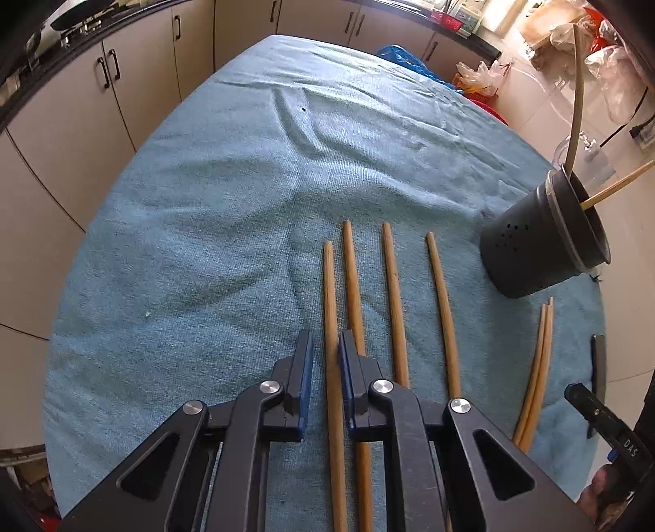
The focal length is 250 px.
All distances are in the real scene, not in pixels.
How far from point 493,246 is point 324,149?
0.514ft

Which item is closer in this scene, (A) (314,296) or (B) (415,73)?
(A) (314,296)

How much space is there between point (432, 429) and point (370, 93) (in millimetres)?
317

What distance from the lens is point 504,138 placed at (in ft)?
1.029

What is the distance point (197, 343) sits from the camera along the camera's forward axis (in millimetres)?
114

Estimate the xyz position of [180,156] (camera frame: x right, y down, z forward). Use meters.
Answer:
(-0.108, -0.087, 0.151)

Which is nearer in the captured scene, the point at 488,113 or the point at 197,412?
the point at 197,412

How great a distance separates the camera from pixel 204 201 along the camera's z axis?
0.469 ft

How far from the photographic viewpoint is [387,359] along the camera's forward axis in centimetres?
13.5

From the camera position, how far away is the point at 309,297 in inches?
5.43

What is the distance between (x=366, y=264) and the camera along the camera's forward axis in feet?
0.502

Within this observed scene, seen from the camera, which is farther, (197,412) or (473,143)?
(473,143)

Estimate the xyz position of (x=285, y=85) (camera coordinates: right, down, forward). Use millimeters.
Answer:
(-42, -198, 211)

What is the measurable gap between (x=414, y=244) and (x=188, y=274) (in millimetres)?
146

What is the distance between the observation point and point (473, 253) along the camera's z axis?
182 mm

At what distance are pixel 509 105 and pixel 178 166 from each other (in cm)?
120.2

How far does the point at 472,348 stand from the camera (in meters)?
0.151
